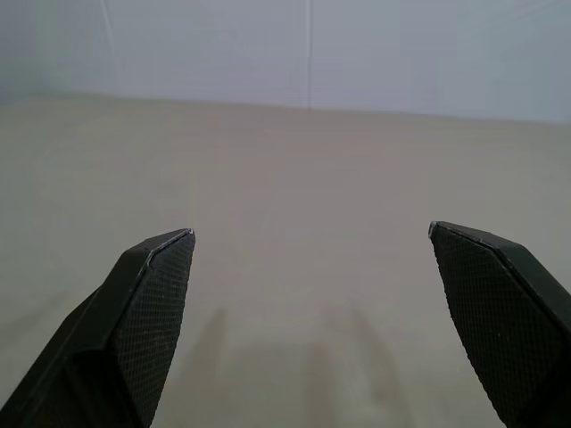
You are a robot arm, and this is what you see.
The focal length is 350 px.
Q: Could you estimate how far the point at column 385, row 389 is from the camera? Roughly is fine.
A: 0.15m
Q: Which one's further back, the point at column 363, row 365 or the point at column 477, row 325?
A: the point at column 363, row 365
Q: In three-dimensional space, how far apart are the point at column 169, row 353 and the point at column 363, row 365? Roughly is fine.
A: 0.11m
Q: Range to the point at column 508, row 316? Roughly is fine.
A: 0.07m
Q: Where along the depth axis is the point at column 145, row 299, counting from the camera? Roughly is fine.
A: 0.07m
